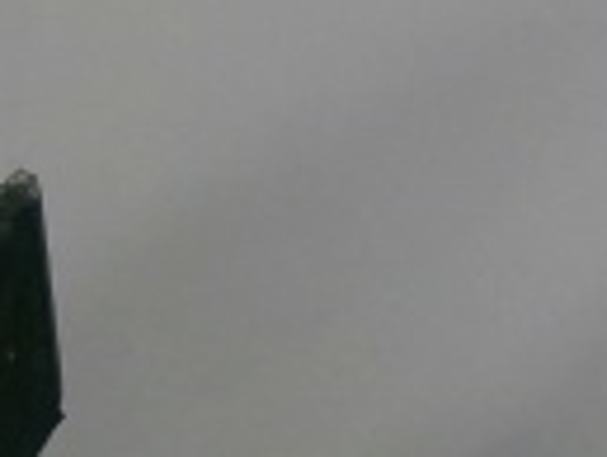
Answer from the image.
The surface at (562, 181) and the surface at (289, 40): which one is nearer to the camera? the surface at (562, 181)
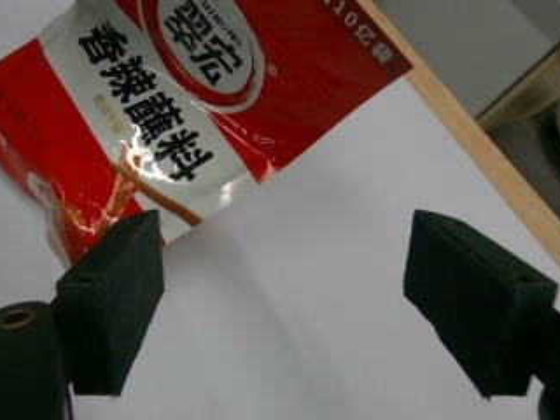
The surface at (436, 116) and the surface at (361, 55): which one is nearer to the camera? the surface at (361, 55)
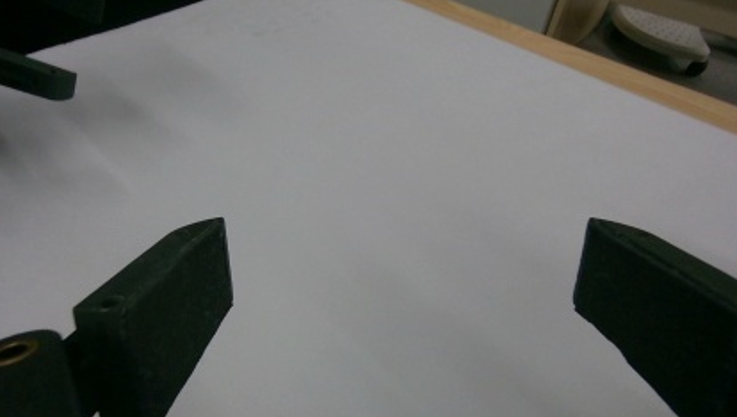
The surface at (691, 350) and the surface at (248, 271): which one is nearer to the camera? the surface at (691, 350)
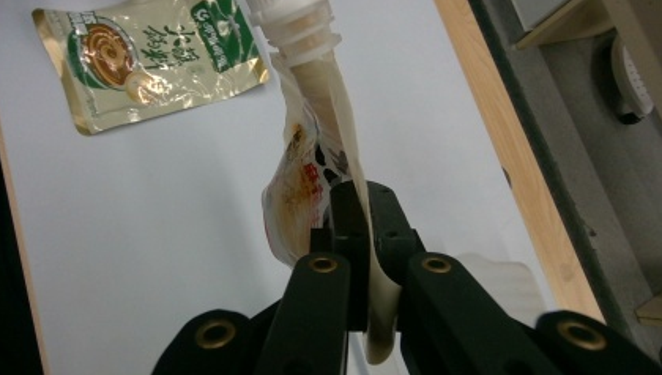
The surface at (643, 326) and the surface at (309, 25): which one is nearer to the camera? the surface at (309, 25)
